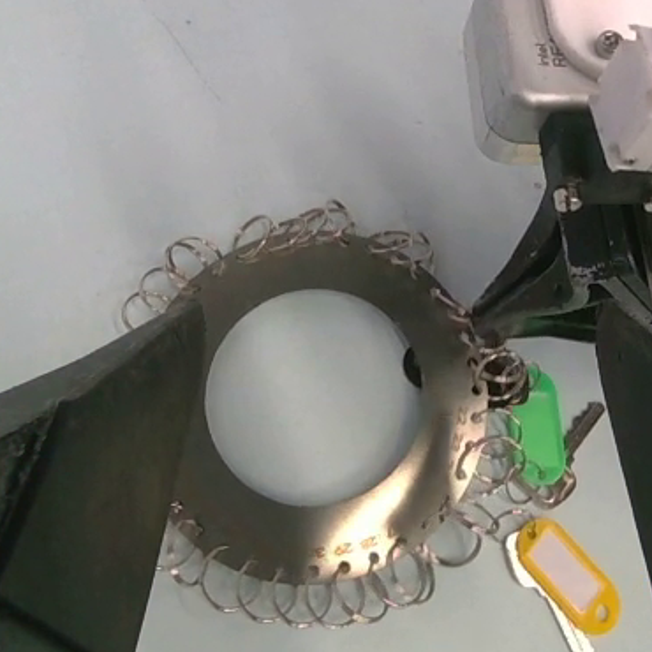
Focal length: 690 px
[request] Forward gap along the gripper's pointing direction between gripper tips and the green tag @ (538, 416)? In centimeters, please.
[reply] around 4.7 centimeters
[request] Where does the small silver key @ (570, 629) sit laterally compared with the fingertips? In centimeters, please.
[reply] 6.5 centimeters right
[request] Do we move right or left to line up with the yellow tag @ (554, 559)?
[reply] right
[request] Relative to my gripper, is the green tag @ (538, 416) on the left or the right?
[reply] right
